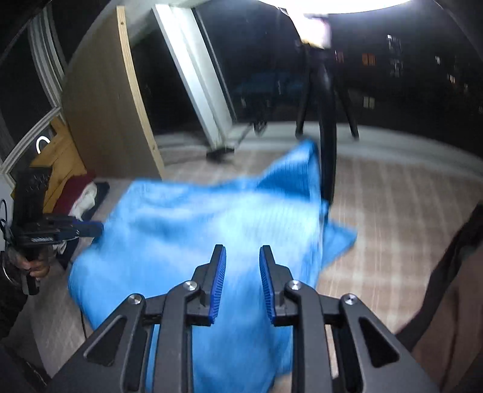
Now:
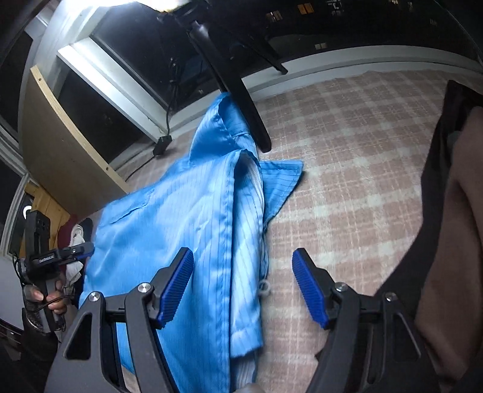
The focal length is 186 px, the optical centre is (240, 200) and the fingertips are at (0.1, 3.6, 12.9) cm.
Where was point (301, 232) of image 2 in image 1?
[339, 287]
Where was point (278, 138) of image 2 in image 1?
[338, 199]
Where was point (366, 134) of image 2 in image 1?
[405, 225]
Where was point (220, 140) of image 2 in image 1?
[297, 183]
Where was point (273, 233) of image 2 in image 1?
[318, 282]
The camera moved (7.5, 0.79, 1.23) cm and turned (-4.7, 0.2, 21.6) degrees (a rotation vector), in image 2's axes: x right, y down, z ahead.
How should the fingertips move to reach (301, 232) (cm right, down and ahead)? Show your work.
Same point in image 1: (339, 287)
Lens distortion: too large to triangulate
Estimated depth ≈ 15.2 cm
Right of the camera ≈ 5.2 cm
Down from the camera ≈ 2.7 cm
From the fingertips = (right, down, depth) - fingertips = (5.2, 2.7, 15.2) - (0.1, 3.6, 12.9) = (5.1, -0.9, 2.3) cm
Would the fingertips close on that exact spot? no
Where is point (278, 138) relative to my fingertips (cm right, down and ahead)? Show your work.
Same point in image 1: (338, 199)
Lens distortion: too large to triangulate
Estimated depth ≈ 21.7 cm
Right of the camera ≈ 4.6 cm
Down from the camera ≈ -7.8 cm
From the fingertips = (right, down, depth) - fingertips = (4.6, -7.8, 21.7) - (0.1, 3.6, 12.9) = (4.5, -11.4, 8.8) cm
Would the fingertips close on that exact spot? no
